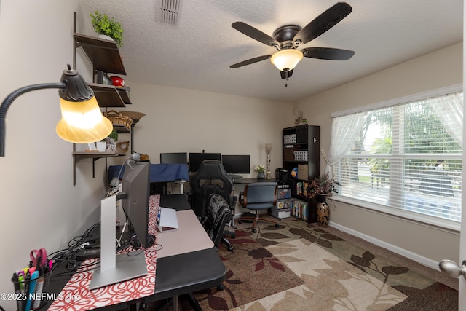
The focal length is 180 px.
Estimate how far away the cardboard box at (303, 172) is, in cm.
364.4
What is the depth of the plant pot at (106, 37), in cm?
128.1
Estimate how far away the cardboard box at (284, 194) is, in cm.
373.4
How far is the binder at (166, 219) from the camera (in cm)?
134.9
